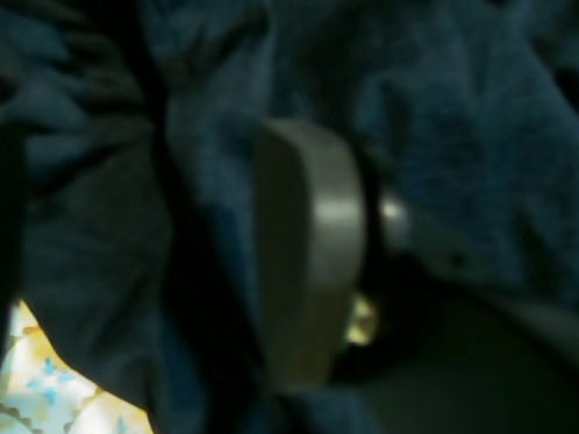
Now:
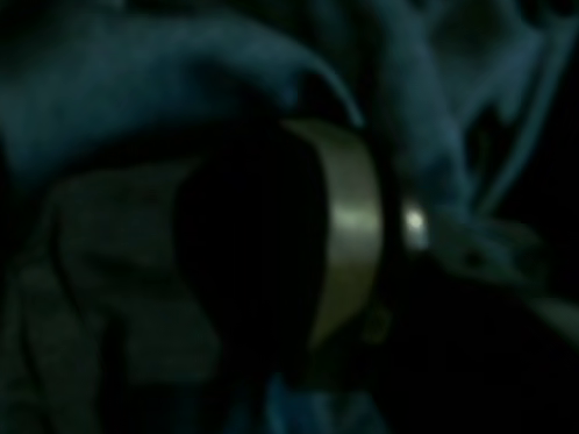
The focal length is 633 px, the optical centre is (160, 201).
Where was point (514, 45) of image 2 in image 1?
out of view
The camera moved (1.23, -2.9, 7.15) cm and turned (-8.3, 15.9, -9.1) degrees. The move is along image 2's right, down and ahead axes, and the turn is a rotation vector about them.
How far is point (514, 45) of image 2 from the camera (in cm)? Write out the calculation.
Match in image 1: out of view, so can't triangulate
Depth by eye ≈ 14.7 cm
